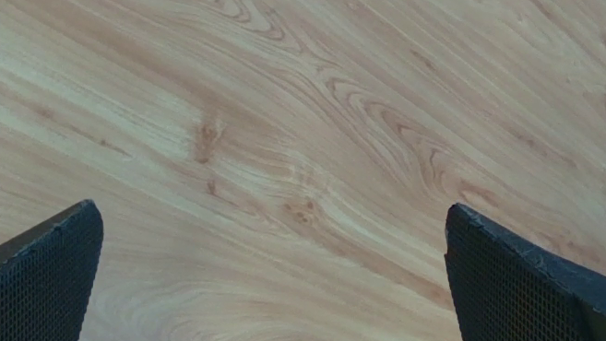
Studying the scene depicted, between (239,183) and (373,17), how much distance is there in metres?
0.185

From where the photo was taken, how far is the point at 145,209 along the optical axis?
0.368m

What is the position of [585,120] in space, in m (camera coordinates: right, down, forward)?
(0.293, -0.053, 0.634)

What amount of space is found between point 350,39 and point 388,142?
8.8cm

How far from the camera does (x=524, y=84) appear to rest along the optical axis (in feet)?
1.920

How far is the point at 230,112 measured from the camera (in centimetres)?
40.6

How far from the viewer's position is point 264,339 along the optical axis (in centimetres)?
40.7

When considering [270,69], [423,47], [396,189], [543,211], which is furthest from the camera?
[543,211]

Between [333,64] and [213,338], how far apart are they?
0.716ft

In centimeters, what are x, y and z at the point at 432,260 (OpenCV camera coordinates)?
(10.4, 7.3, 49.8)

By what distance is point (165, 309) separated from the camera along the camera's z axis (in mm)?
370

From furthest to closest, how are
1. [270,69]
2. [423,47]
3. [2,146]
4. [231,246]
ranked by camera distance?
[423,47]
[270,69]
[231,246]
[2,146]

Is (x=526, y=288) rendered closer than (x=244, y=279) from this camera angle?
Yes

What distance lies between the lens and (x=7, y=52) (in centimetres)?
32.9

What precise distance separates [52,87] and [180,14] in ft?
0.324

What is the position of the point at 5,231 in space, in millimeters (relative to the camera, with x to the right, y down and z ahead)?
(-164, 34, 323)

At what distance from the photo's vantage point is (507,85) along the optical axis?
0.571 meters

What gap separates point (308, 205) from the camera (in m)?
0.435

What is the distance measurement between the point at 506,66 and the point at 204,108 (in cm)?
32.0

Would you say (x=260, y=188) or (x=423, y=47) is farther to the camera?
(x=423, y=47)

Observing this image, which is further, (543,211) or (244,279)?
(543,211)

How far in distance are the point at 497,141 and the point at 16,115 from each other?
16.06 inches

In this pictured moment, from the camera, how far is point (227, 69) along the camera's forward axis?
0.408 metres
